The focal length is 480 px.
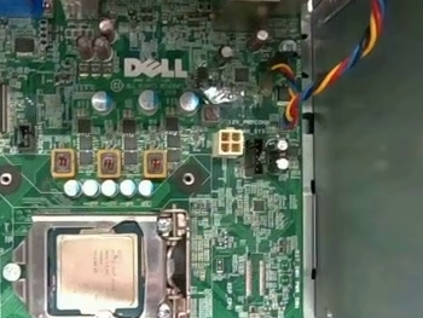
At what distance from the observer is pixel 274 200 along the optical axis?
21.0 cm

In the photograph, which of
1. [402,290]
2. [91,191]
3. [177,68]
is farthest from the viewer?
[177,68]

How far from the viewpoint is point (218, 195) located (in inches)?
8.07

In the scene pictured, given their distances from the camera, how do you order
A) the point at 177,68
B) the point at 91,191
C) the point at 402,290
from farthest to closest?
the point at 177,68
the point at 91,191
the point at 402,290

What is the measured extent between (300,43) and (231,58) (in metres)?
0.04

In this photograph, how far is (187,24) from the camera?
0.21m

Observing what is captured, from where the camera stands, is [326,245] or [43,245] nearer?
[43,245]

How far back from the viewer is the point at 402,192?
0.515 feet

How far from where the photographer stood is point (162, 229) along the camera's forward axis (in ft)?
0.65

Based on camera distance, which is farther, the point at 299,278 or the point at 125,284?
the point at 299,278

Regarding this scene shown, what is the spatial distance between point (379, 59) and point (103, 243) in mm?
121

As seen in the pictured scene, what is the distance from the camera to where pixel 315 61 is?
0.23m

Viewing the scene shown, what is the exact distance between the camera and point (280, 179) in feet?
0.69

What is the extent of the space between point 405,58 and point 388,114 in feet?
0.06

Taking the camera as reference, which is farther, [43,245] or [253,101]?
[253,101]

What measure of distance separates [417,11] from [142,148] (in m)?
0.11

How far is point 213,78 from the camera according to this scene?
0.21m

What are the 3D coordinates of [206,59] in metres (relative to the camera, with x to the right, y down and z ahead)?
(-0.002, -0.042, 0.209)

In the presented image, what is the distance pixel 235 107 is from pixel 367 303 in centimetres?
9.3

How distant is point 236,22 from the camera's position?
0.20 m

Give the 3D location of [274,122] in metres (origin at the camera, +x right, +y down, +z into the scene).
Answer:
(0.027, -0.015, 0.213)

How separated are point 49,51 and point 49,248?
3.21 inches

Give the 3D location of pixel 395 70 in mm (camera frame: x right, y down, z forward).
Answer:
(58, -28, 163)
